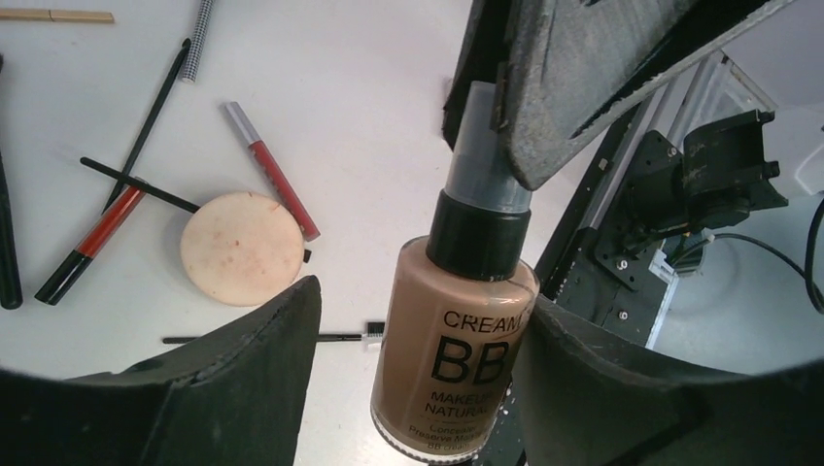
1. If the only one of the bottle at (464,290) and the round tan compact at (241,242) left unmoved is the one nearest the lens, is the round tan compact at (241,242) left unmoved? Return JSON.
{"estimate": "no"}
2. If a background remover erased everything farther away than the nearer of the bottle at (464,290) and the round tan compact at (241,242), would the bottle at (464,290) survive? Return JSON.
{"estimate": "yes"}
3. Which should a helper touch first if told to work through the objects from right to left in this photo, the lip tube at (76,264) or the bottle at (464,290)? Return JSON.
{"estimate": "the bottle"}
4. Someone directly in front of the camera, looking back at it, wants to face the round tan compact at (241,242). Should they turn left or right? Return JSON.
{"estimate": "right"}
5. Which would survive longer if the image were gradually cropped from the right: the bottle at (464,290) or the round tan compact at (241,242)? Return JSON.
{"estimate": "the round tan compact"}
